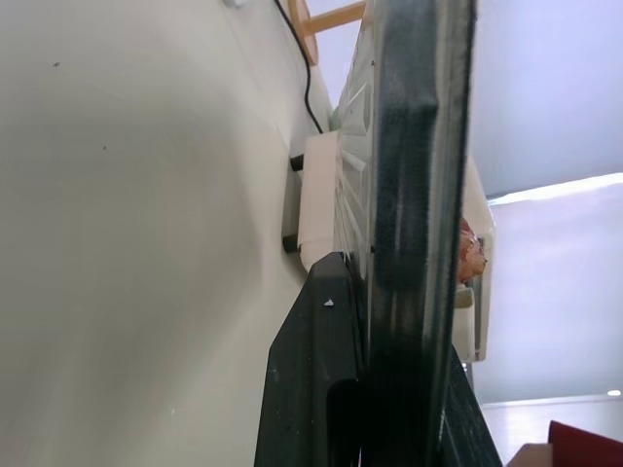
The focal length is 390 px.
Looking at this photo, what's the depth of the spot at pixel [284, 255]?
Approx. 373 mm.
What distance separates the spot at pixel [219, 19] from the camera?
Approx. 329 mm.
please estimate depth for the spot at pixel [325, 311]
Approx. 68 mm.
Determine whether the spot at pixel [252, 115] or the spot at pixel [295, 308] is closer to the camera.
The spot at pixel [295, 308].
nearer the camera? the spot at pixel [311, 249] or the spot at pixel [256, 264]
The spot at pixel [256, 264].
